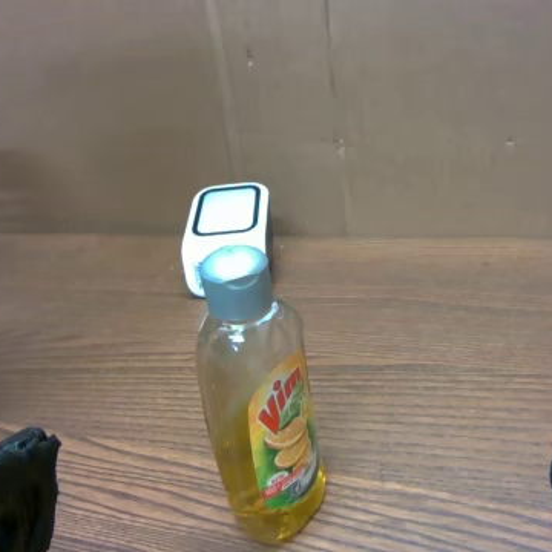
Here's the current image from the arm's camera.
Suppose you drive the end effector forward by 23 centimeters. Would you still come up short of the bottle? no
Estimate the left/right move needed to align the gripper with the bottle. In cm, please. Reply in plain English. Just about 2.9 centimeters to the left.
